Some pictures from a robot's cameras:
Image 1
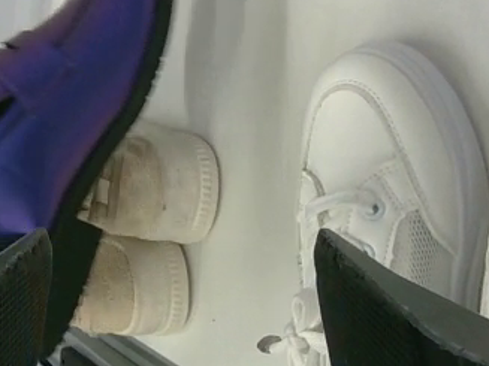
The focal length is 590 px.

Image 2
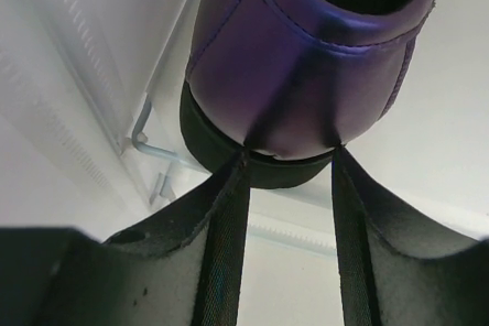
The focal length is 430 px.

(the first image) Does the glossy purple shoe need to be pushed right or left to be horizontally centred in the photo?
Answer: right
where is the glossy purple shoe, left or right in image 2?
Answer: right
